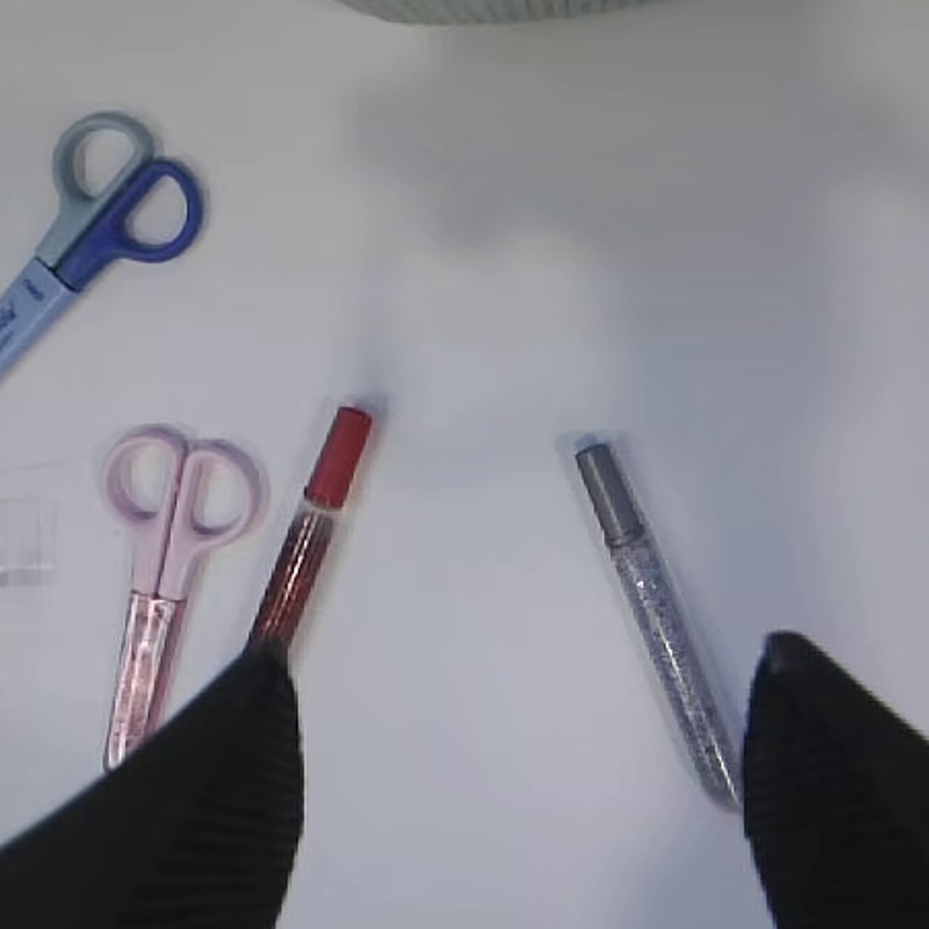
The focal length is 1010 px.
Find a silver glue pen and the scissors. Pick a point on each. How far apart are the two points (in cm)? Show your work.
Silver glue pen: at (634, 553), depth ≈ 32.4 cm
Scissors: at (91, 235), depth ≈ 33.5 cm
Difference in the image plane ≈ 20.6 cm
Depth difference = 33.5 - 32.4 = 1.1 cm
Total distance = sqrt(difference in the image plane^2 + depth difference^2) = sqrt(20.6^2 + 1.1^2) = 20.6 cm
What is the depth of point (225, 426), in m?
0.34
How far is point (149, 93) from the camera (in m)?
0.33
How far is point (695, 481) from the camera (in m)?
0.33
